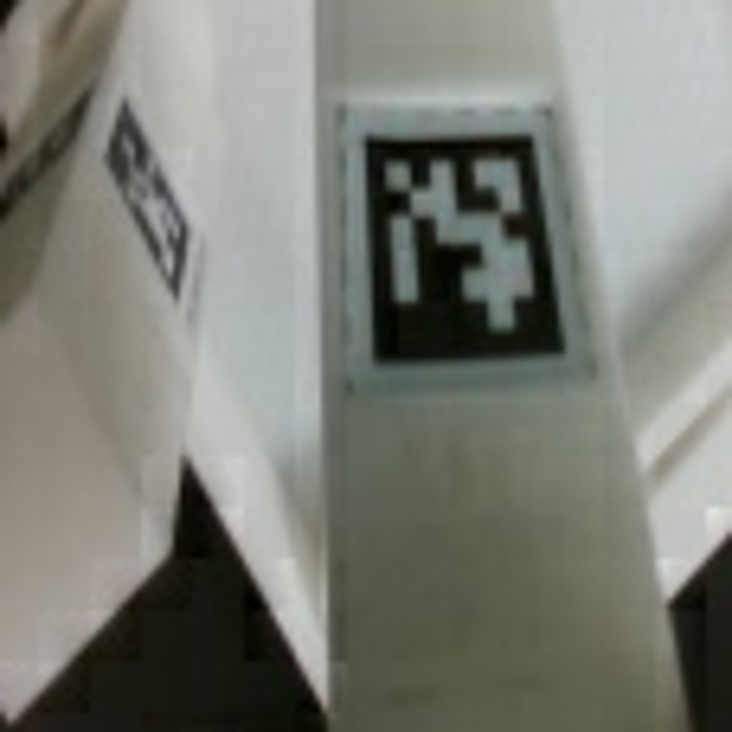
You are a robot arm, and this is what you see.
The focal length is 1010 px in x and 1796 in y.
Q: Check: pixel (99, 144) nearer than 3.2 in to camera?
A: no
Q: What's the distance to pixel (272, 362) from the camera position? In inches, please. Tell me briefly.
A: About 12 in.
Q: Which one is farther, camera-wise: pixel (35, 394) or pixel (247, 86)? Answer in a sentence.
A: Pixel (247, 86) is the farther one.
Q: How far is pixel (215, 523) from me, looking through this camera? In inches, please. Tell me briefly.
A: Around 12 in.
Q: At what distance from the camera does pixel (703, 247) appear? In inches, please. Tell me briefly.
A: Roughly 11 in.
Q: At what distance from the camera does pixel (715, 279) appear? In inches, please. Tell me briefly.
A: 11 in.
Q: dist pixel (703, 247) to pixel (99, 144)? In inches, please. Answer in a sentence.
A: The distance is about 7 in.
